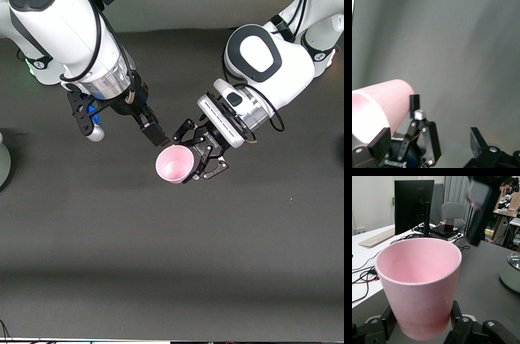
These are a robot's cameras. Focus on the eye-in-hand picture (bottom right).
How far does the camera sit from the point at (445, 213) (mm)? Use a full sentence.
The point at (445, 213) is at a depth of 2214 mm.
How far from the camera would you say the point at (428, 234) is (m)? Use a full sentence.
The camera is separated from the point at (428, 234) by 1.095 m.
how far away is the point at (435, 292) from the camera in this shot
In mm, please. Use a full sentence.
The distance from the camera to the point at (435, 292) is 92 mm.
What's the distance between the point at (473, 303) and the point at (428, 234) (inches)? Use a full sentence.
The actual distance between the point at (473, 303) and the point at (428, 234) is close to 25.5 in.
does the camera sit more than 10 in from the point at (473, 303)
yes
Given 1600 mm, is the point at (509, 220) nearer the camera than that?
no
